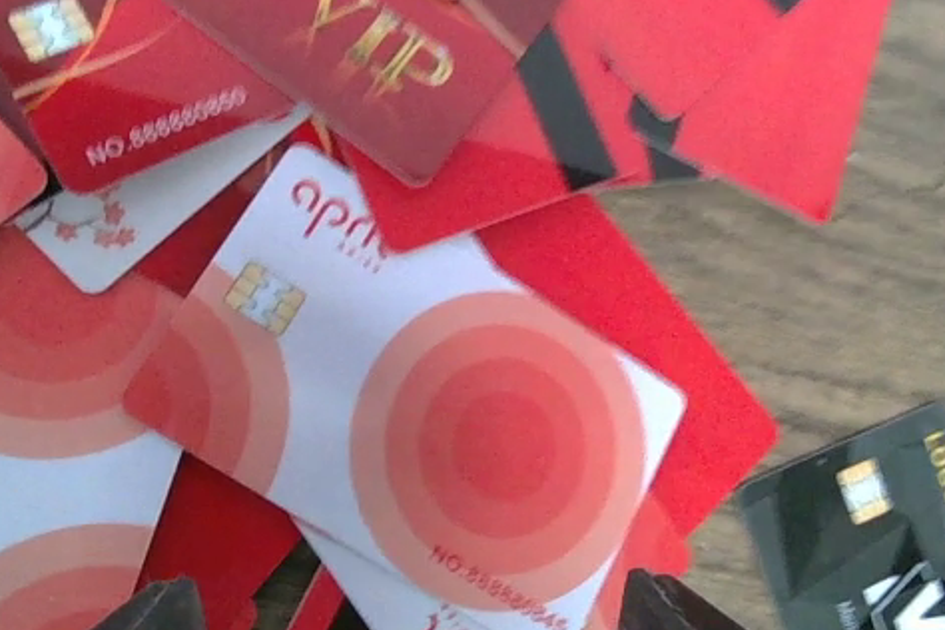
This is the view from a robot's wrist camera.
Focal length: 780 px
**Which horizontal direction in the frame leads the black card at pixel 886,571 to the red credit card at pixel 118,84?**
left

**To get to the red credit card at pixel 118,84, what vertical direction in the photo does the black card at pixel 886,571 need to move in?**
up

